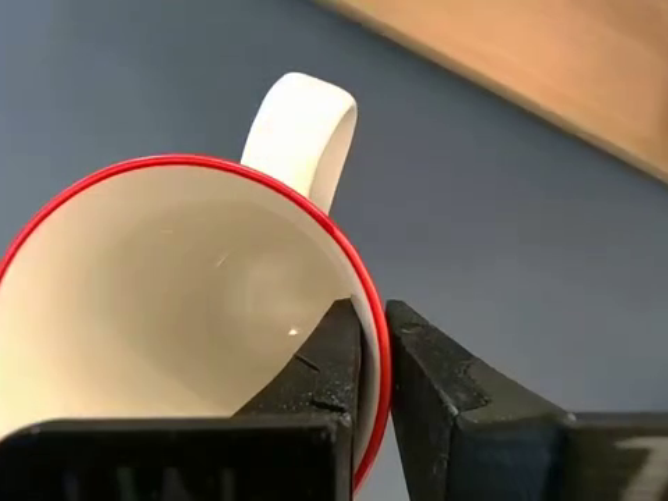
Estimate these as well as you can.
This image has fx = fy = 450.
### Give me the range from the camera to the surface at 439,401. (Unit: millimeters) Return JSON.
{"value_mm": 64}

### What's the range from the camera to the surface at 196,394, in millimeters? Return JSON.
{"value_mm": 120}

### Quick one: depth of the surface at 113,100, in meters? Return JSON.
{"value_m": 0.236}

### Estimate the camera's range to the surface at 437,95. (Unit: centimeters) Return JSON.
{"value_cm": 24.3}

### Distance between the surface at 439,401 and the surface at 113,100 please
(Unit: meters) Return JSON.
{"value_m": 0.238}

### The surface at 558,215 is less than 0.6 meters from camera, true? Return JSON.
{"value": true}

